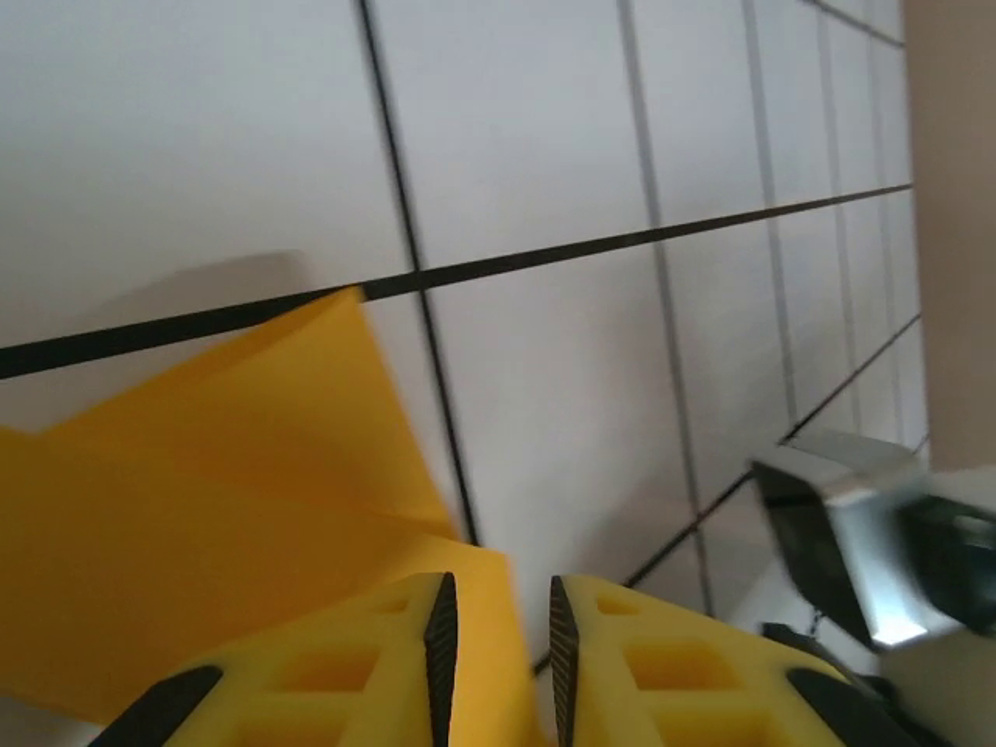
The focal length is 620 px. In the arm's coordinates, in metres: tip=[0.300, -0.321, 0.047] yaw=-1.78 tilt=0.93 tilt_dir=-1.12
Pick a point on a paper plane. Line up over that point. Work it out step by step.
Paper plane: pixel (203, 514)
Where the gripper would land: (392, 568)
Offset right in the picture ~ -0.036 m
Offset up in the picture ~ 0.015 m
Picture right, in the arm's axes = (cos(yaw), sin(yaw)) = (cos(-1.78), sin(-1.78)) = (-0.208, -0.978)
Picture up, in the arm's axes = (-sin(yaw), cos(yaw)) = (0.978, -0.208)
Move = offset right * picture right + offset up * picture up = -0.036 * (-0.208, -0.978) + 0.015 * (0.978, -0.208) = (0.022, 0.032) m
Goal = tip + move = (0.300, -0.321) + (0.022, 0.032) = (0.322, -0.289) m
Length of the move = sqrt(0.022**2 + 0.032**2) = 0.039 m
Lined up to begin with (within 0.02 m)? 0.039 >= 0.02, so no
